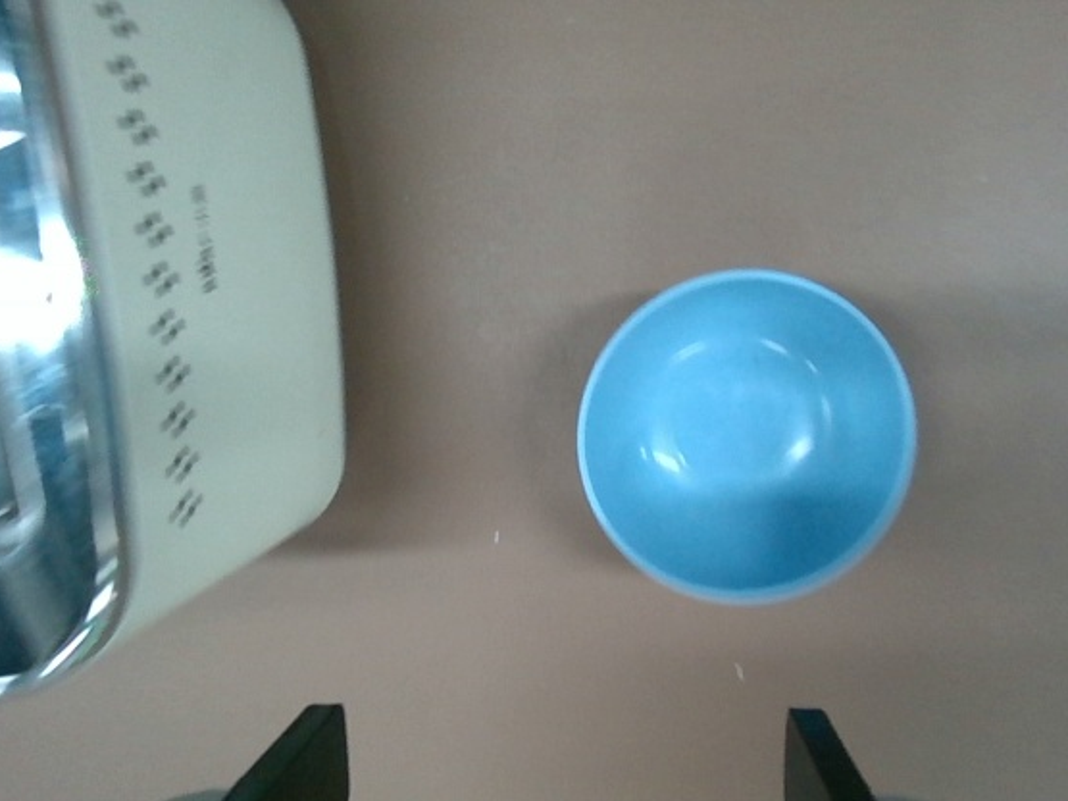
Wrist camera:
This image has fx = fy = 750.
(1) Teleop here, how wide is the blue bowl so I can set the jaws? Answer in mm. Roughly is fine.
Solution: 137mm
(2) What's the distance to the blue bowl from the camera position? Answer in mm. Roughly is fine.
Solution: 338mm
